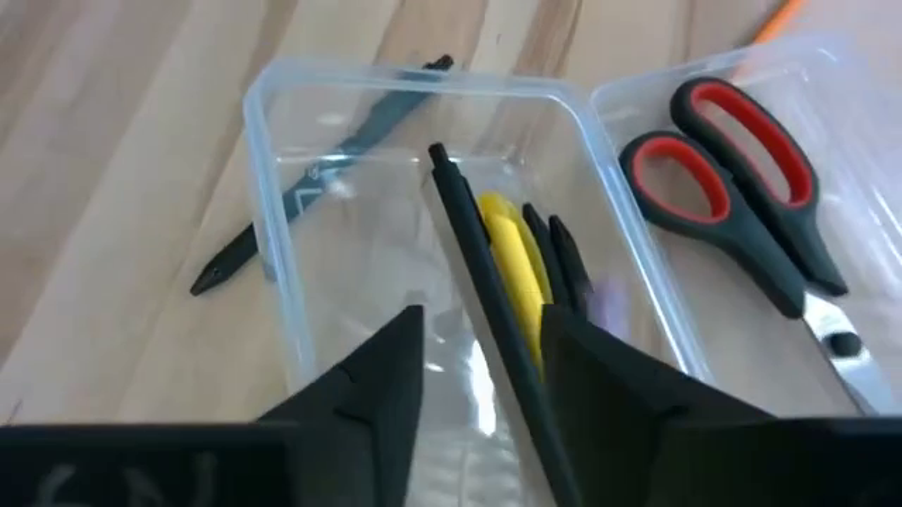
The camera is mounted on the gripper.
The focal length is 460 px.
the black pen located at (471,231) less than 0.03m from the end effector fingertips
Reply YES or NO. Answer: NO.
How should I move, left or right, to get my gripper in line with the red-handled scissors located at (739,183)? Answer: Right.
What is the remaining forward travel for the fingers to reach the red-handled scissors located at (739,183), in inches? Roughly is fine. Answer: 4in.
